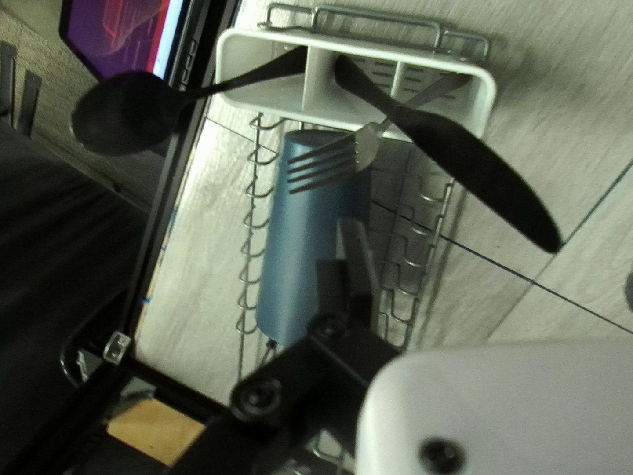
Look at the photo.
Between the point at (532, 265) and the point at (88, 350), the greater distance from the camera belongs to the point at (88, 350).
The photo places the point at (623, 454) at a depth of 68 mm.
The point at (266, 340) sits 492 mm from the camera.
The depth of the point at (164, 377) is 550 mm.
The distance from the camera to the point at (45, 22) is 677 mm.
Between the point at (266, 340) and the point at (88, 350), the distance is 216 mm.
